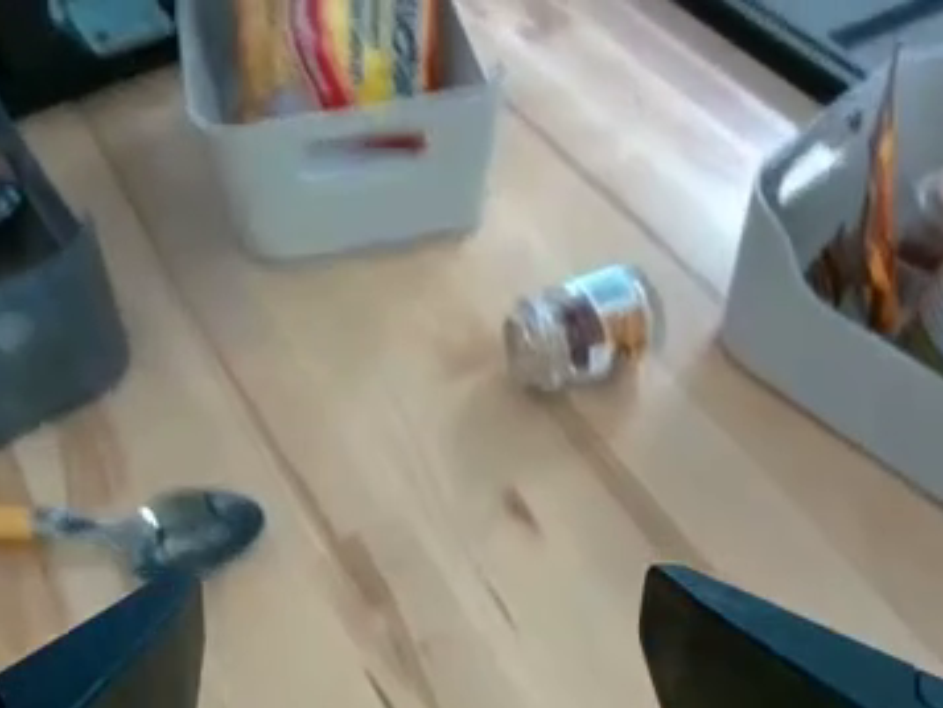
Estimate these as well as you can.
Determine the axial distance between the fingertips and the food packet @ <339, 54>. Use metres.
0.38 m.
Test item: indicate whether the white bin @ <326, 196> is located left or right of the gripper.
Left.
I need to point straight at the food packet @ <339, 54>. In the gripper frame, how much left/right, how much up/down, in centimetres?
2 cm to the left; 10 cm up.
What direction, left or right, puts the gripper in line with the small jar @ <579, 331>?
Right.
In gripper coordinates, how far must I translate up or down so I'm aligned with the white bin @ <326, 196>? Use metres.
0.04 m up.
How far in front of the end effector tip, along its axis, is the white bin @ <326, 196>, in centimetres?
31 cm.
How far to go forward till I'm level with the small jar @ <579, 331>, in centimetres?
24 cm.
